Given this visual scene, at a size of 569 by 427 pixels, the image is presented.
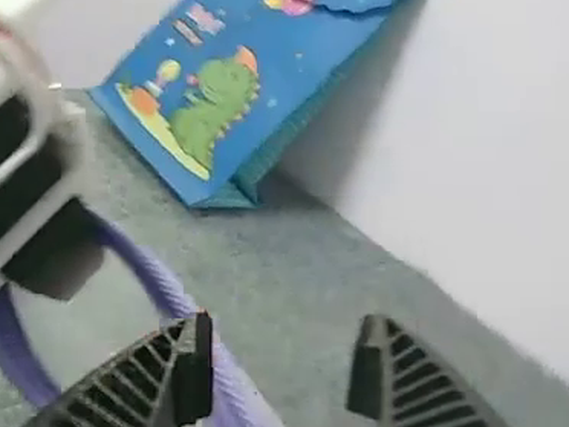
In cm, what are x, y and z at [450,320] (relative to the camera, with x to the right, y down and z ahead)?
(12.6, 8.1, 53.0)

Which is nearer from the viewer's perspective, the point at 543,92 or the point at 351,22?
the point at 543,92

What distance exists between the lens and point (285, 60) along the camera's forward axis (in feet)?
1.85

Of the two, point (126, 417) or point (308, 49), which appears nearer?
point (126, 417)

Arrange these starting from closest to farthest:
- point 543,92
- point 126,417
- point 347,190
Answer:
point 126,417 < point 543,92 < point 347,190

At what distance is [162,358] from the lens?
4.68 inches

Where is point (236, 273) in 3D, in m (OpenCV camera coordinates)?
(-0.035, 0.043, 0.497)

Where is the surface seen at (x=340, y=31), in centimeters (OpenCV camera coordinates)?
(4.5, -14.6, 55.1)

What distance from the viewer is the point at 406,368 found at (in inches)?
4.33

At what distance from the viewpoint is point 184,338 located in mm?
121

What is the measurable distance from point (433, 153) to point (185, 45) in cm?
24.3

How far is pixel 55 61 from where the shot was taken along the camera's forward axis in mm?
1045

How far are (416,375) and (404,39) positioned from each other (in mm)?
493

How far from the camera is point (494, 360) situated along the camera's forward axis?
1.646 feet

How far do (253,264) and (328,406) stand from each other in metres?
0.14

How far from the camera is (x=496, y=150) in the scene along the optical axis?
51.8cm

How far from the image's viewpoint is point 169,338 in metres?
0.12

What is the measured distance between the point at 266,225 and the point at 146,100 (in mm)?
163

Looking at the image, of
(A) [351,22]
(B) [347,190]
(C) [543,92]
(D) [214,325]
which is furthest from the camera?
(B) [347,190]

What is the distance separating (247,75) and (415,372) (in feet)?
1.61

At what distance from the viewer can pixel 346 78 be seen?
2.000 ft

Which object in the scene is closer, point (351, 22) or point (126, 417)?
point (126, 417)

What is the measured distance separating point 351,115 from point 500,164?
0.15 metres
